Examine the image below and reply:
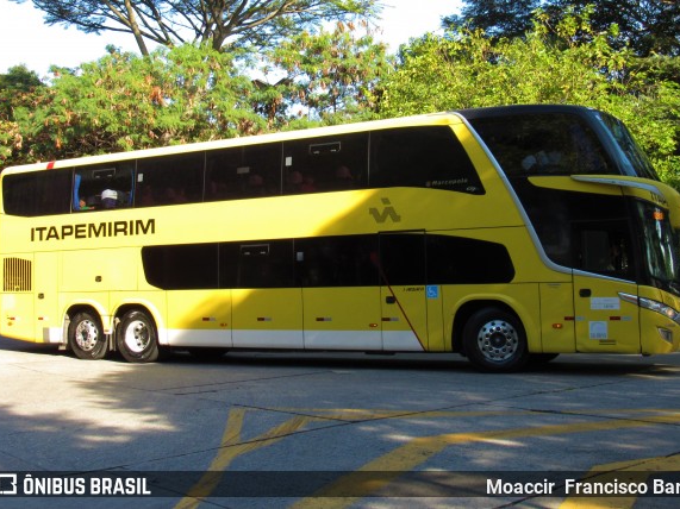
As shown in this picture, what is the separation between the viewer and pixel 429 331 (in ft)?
40.2

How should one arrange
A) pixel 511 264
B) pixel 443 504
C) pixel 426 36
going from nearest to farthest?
pixel 443 504 → pixel 511 264 → pixel 426 36

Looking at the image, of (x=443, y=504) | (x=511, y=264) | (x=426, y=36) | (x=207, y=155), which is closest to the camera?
(x=443, y=504)

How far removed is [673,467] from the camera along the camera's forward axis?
5.61 meters

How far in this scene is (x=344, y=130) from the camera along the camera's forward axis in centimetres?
1304

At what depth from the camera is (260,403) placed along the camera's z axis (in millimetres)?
9203

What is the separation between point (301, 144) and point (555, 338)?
5470 mm

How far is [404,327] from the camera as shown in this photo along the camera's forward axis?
1244cm

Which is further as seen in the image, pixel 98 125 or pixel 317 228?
pixel 98 125

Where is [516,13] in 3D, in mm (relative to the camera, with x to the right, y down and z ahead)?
(6831, -9345, 29197)

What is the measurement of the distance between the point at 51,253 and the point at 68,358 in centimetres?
225

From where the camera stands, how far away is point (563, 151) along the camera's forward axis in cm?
1142

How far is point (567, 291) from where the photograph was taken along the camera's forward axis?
11.3 metres

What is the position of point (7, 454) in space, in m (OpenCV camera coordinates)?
(-2.96, 1.79, 6.78)

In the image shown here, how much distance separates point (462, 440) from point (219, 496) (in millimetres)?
2391

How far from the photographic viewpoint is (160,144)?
23.7m

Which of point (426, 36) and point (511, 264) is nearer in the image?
point (511, 264)

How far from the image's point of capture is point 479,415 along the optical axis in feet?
26.0

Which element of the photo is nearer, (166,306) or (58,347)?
(166,306)

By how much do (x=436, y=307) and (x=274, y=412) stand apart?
4.46 metres

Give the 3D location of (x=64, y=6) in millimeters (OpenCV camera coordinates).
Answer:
(-10941, -9879, 30246)

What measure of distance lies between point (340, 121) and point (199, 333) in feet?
43.0

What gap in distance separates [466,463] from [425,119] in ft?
24.8
